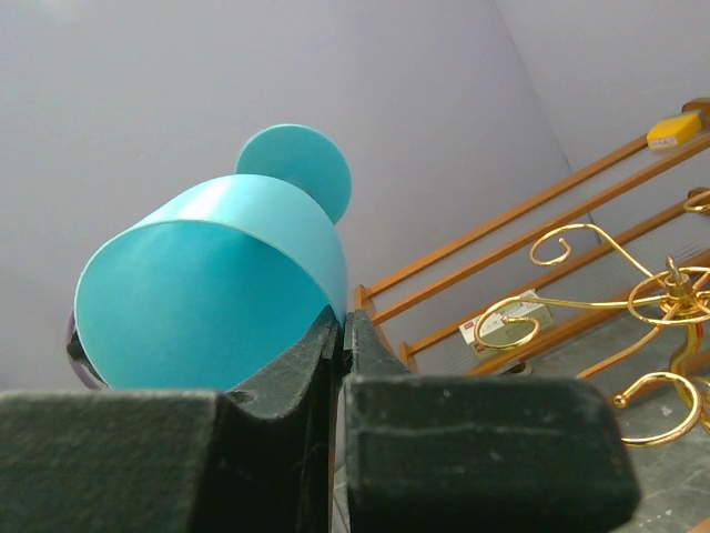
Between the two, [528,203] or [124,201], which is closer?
[528,203]

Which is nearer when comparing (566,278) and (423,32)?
(566,278)

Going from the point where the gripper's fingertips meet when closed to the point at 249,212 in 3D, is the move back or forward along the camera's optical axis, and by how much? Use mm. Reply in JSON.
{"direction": "back", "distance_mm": 21}

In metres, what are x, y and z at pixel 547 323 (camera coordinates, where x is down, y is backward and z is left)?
(0.076, -0.546, -0.231)

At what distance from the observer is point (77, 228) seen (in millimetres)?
658

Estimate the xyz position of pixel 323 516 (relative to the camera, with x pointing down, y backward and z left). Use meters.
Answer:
(0.047, -0.080, 0.007)

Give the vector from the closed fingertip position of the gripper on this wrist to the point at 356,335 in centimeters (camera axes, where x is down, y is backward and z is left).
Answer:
(0.2, 3.8, -0.1)

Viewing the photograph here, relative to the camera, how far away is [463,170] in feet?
2.62

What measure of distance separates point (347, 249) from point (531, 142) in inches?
16.22

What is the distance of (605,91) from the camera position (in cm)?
69.3

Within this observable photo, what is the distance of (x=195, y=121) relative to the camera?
0.67 metres

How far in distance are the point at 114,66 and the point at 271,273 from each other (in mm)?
629

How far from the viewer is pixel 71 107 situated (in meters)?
0.63

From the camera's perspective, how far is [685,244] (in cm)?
64.2

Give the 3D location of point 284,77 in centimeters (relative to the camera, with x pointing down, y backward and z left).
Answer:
(-29.6, -69.1, 12.5)

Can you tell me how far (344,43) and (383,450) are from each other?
0.77 m

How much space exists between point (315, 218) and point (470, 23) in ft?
2.47

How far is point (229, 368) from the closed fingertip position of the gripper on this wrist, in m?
0.06

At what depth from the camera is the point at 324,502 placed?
7.3 centimetres

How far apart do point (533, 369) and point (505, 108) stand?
0.47 m

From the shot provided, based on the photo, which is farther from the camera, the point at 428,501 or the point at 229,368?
the point at 229,368

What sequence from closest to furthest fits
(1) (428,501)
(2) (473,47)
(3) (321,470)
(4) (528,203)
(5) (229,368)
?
(1) (428,501) < (3) (321,470) < (5) (229,368) < (4) (528,203) < (2) (473,47)

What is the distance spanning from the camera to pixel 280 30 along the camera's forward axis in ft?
2.23

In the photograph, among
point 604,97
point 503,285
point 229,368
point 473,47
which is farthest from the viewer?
point 503,285

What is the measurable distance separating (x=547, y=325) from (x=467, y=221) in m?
0.32

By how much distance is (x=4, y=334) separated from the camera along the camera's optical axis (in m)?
0.66

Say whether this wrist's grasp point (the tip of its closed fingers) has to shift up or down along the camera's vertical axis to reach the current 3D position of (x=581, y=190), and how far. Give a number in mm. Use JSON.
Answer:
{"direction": "up", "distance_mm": 108}
